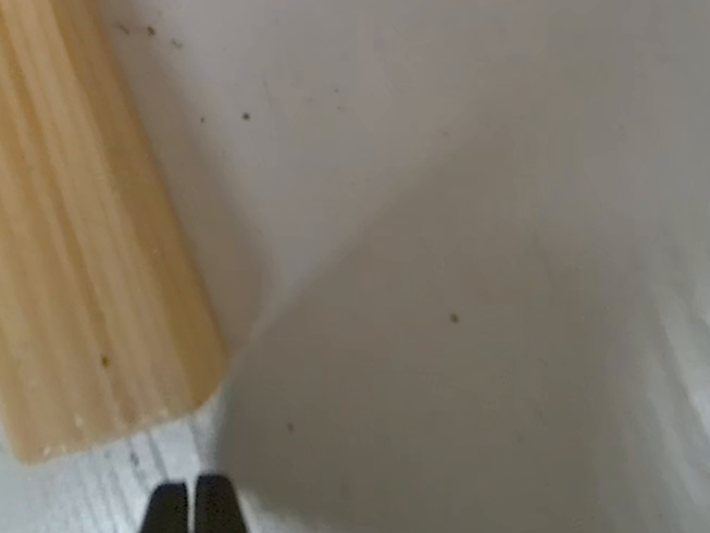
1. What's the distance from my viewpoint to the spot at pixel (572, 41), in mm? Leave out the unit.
97
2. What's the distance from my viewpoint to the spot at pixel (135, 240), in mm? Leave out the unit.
91
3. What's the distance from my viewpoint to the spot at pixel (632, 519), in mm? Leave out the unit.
113
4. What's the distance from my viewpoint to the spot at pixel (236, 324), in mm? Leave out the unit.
112
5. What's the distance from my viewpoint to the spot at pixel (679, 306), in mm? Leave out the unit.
105
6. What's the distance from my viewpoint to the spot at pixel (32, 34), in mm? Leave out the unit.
85
